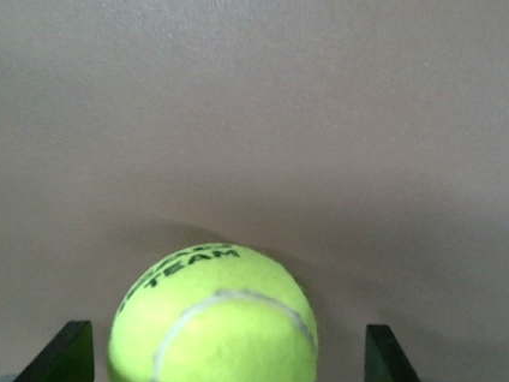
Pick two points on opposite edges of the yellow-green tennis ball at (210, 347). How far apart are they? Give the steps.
Actual span ≈ 6.5 cm
Opposite edges: (109, 347), (316, 347)
Apparent span = 316 − 109 = 207 px
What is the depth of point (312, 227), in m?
0.179
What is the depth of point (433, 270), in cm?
18.0
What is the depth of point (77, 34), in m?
0.173
